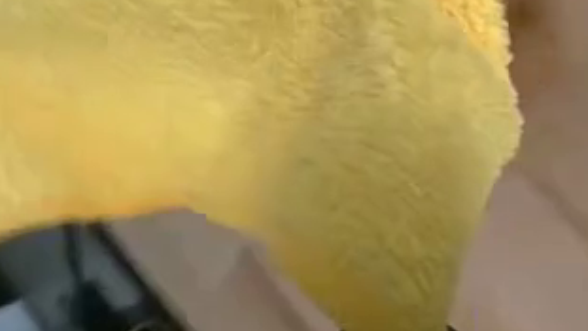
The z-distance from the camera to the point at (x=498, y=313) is 18.4cm.
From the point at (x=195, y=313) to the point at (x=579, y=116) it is 23.2cm.
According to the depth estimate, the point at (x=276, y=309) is 26.9cm from the camera.
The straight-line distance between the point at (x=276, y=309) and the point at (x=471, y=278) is 10.7cm.
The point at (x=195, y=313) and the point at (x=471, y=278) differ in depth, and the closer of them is the point at (x=471, y=278).
